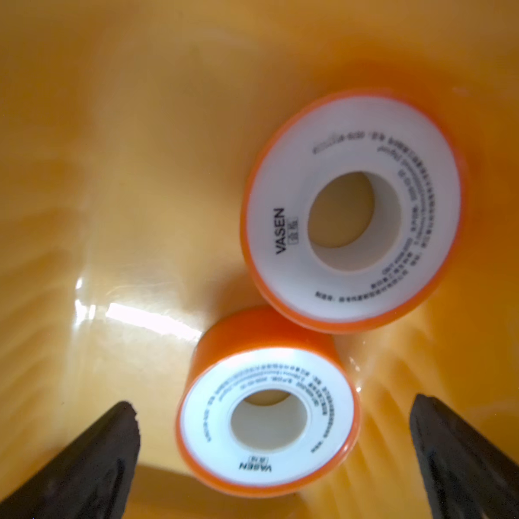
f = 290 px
Input: In the image, which direction should the orange spool at 252,449 be nudged to increase its distance from the orange-rimmed spool at 344,289, left or right?
Output: left
Input: If you slide a sheet of paper up over the printed photo from its bottom edge, which of the orange-rimmed spool at 344,289 or the orange spool at 252,449 gets hidden first?
Output: the orange spool
